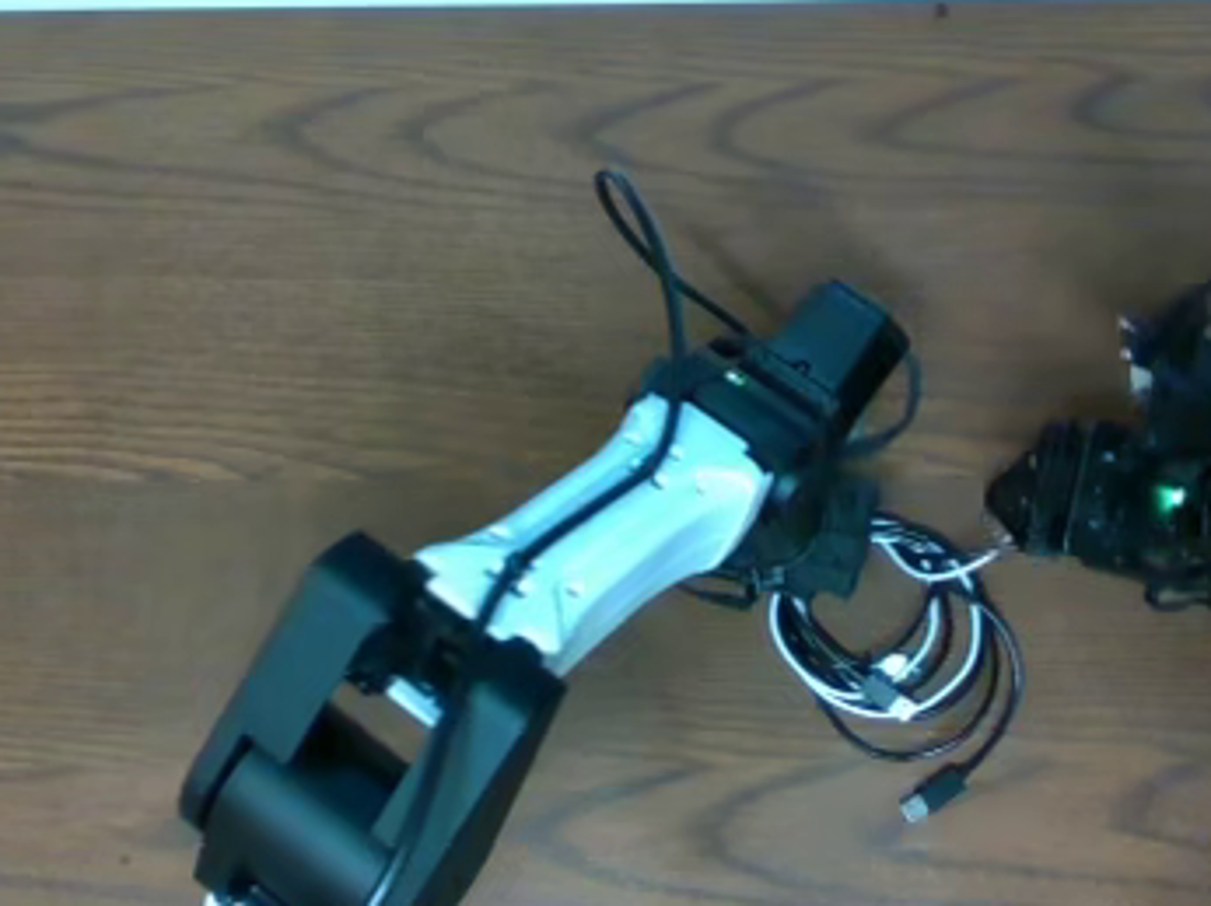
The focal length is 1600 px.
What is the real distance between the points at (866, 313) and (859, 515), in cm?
13.9
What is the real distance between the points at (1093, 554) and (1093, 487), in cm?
3.1
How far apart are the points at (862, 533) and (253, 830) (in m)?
0.405
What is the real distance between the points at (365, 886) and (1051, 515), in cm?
40.7
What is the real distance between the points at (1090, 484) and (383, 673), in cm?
36.5
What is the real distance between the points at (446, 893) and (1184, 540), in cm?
38.0
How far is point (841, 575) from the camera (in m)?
0.826
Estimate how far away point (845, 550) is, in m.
0.828
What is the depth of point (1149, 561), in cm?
74.7
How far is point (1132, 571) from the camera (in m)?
0.761
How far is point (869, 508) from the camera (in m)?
0.829
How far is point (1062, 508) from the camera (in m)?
0.762
